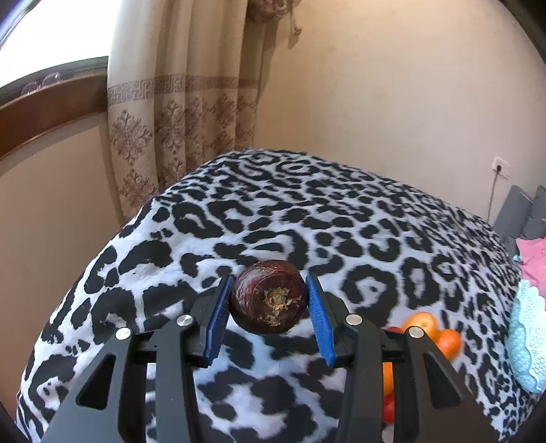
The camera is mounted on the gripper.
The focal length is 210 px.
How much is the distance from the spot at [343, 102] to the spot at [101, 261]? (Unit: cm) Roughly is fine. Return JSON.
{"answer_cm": 113}
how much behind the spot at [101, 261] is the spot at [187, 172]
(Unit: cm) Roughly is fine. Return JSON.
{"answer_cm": 46}
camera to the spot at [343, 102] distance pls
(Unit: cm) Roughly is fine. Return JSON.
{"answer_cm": 92}
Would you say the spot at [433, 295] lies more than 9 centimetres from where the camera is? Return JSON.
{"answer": true}
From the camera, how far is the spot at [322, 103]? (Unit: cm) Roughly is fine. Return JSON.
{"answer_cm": 96}
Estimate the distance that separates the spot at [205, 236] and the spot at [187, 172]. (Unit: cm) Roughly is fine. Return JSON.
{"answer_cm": 48}
